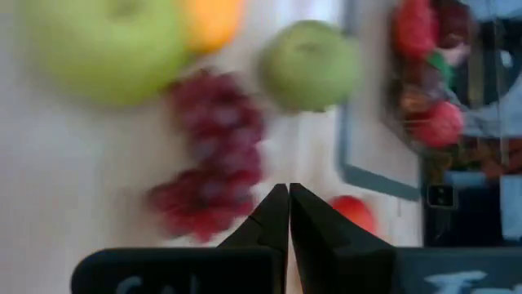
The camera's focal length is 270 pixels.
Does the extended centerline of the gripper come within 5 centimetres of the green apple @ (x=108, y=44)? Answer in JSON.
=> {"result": false}
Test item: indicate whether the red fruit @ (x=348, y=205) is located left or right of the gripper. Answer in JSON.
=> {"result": "right"}
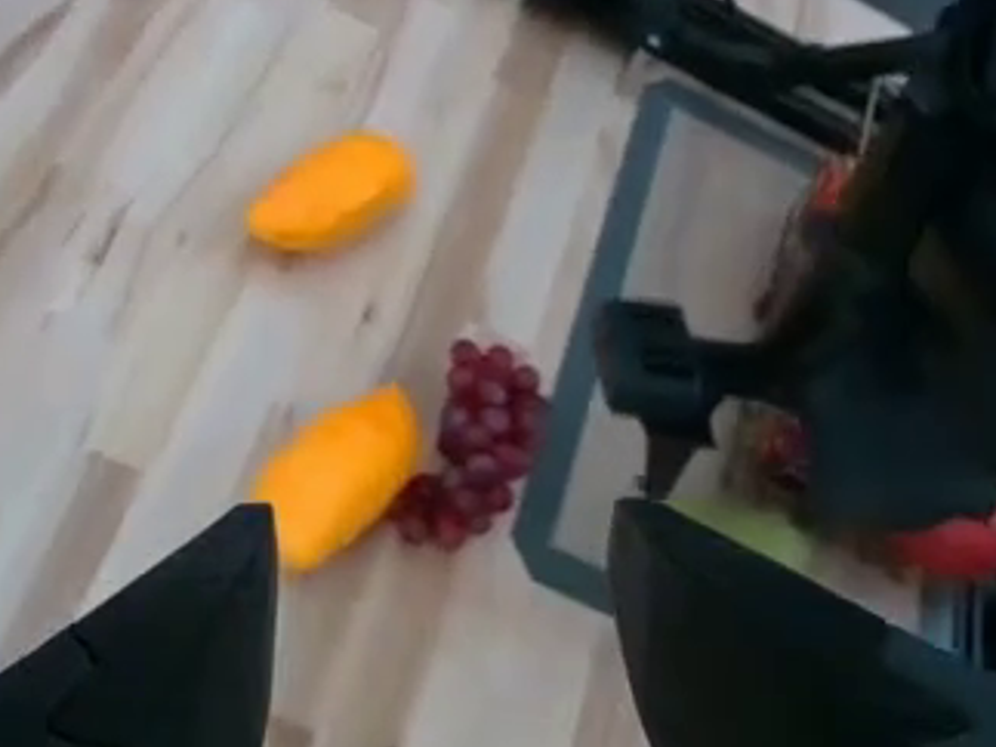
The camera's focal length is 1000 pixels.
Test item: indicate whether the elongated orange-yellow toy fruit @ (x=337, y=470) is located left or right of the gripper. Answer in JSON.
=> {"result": "left"}
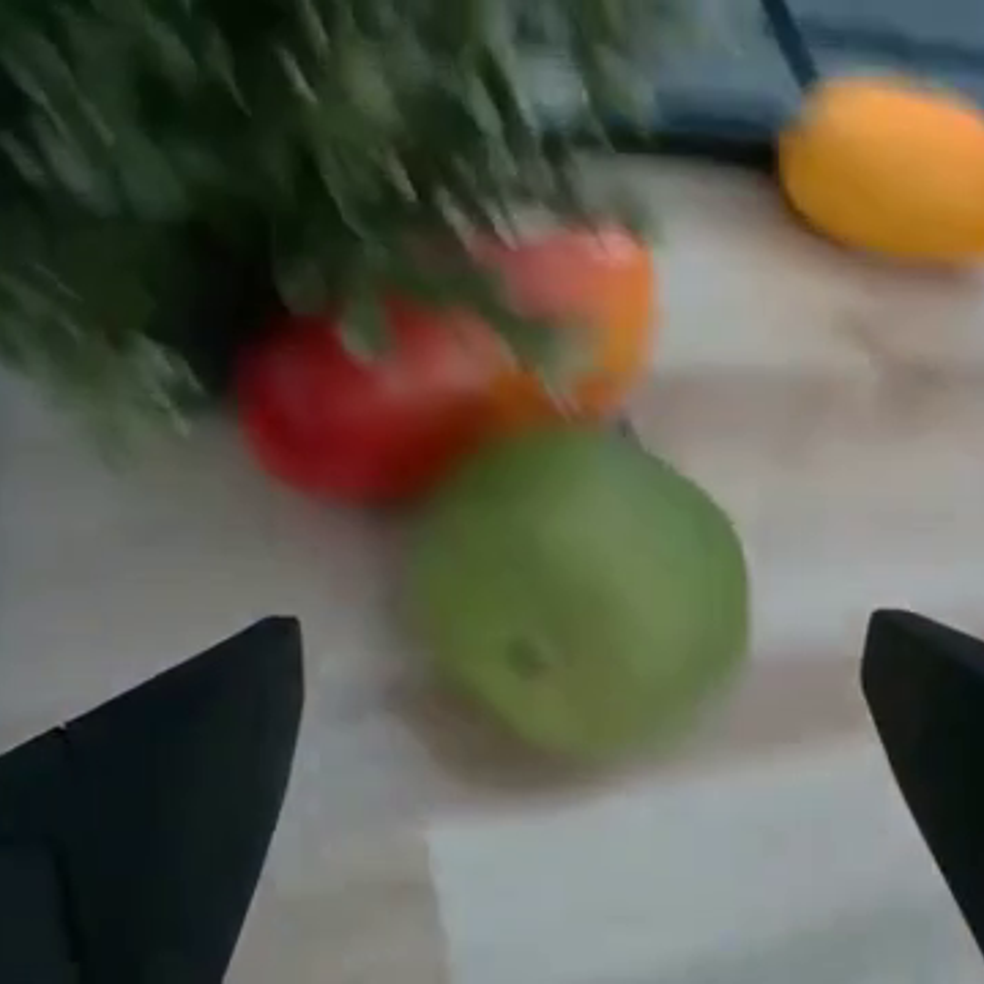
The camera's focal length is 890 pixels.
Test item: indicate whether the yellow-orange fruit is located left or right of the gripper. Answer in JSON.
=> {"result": "right"}
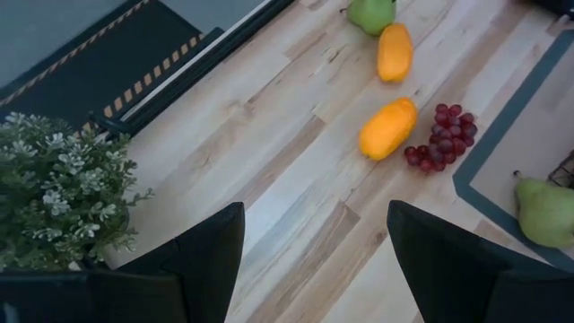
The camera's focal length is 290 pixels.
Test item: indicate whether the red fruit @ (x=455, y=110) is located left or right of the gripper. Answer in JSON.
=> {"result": "right"}
